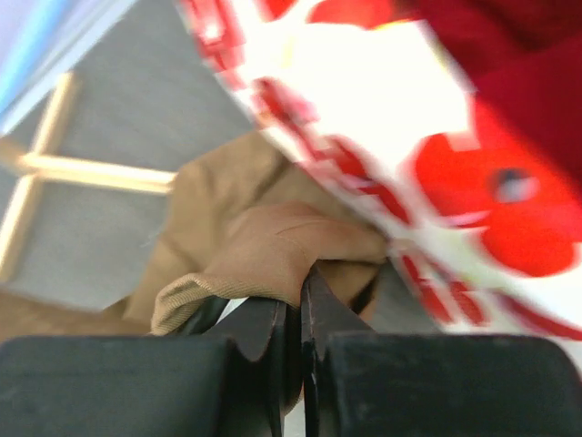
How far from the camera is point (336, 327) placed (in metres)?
0.084

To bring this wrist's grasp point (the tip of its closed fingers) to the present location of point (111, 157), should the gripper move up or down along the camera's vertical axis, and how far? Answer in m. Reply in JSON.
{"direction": "up", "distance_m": 0.096}

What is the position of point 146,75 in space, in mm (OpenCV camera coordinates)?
(-193, -192, 533)

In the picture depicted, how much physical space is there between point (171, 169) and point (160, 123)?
0.068 meters

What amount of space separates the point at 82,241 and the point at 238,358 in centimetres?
48.9

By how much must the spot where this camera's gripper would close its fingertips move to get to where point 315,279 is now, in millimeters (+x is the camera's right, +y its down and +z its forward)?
(6, -1, -28)

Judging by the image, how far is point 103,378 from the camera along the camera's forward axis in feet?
0.105

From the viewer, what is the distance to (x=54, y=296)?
0.451 m

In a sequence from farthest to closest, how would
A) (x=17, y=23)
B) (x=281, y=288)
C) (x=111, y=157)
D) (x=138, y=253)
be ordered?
(x=17, y=23) → (x=111, y=157) → (x=138, y=253) → (x=281, y=288)

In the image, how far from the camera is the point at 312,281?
0.388 ft

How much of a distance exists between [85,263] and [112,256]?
31 millimetres

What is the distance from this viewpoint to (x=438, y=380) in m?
0.031

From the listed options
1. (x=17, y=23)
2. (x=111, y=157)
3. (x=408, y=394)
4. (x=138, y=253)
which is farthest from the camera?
(x=17, y=23)

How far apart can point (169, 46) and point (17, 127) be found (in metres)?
0.223

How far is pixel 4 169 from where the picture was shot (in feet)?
1.629

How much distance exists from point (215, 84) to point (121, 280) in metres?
0.276

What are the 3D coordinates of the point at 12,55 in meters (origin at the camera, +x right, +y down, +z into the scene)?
(-0.381, -0.223, 0.545)

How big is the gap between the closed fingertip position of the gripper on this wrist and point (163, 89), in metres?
0.455

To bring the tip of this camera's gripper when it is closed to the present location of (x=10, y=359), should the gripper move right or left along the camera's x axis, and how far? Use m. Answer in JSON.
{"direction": "left", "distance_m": 0.025}

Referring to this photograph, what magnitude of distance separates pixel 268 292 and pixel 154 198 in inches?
16.19

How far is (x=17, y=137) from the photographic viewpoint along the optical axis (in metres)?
0.509

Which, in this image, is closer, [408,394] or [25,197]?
[408,394]

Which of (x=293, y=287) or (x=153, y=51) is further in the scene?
(x=153, y=51)

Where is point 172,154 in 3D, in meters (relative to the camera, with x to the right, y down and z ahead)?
(-0.148, -0.080, 0.498)

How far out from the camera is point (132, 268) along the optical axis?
45.9 cm

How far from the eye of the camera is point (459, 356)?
32 mm

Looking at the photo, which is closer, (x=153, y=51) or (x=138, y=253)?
(x=138, y=253)
